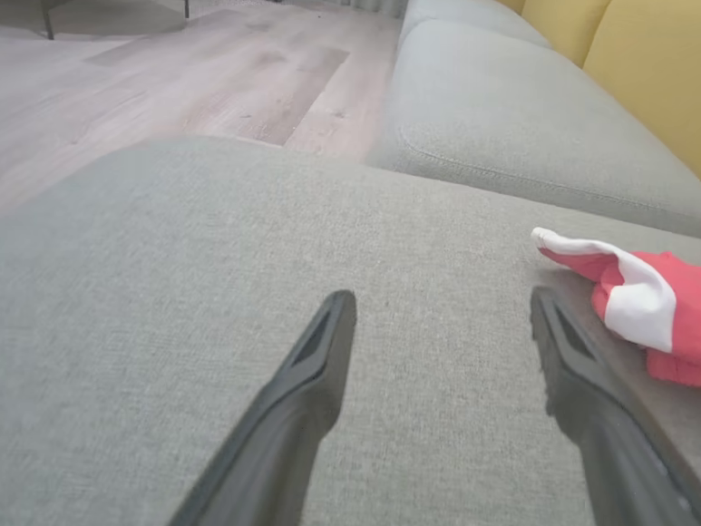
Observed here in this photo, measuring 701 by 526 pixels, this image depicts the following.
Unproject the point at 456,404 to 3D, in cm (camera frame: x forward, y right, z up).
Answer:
(21.7, 5.3, -7.2)

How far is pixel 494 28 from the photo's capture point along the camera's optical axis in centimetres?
150.2

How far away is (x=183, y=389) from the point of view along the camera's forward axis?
8.62 inches

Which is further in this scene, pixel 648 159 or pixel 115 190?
pixel 648 159

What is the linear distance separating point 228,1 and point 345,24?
660 millimetres

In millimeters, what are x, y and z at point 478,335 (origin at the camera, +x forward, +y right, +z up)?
(253, 75, -43)

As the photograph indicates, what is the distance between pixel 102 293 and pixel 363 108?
1.497m

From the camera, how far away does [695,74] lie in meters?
0.778

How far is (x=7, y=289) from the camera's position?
26.8 cm

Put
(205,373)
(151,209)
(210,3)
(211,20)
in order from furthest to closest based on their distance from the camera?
(210,3)
(211,20)
(151,209)
(205,373)

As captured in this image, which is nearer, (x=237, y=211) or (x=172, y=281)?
(x=172, y=281)

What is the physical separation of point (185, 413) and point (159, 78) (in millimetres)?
1567

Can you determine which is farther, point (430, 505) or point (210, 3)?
point (210, 3)

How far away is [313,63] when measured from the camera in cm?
196.9

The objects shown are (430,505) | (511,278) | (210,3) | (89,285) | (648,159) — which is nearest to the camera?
(430,505)

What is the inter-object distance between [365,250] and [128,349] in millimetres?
147

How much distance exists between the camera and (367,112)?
160.2 centimetres

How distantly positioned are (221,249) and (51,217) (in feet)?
0.389

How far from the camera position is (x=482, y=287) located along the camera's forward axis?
0.288 metres

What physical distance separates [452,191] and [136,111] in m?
1.177

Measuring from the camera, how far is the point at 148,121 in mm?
1281

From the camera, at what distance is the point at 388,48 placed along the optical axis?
2.452m

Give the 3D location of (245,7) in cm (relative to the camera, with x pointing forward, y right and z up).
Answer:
(260.3, -57.4, 142.3)
